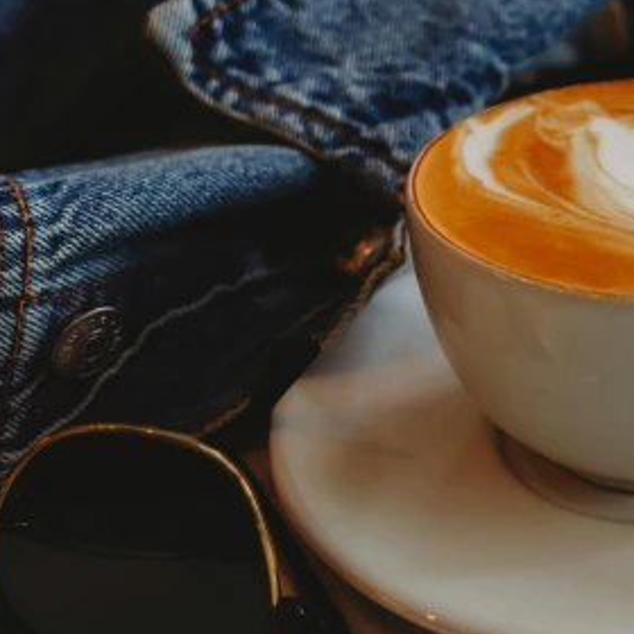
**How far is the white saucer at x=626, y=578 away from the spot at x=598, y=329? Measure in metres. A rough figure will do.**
0.05

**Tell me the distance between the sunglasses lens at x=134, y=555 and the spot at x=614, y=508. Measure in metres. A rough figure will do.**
0.09

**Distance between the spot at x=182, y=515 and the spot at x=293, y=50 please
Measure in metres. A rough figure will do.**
0.14

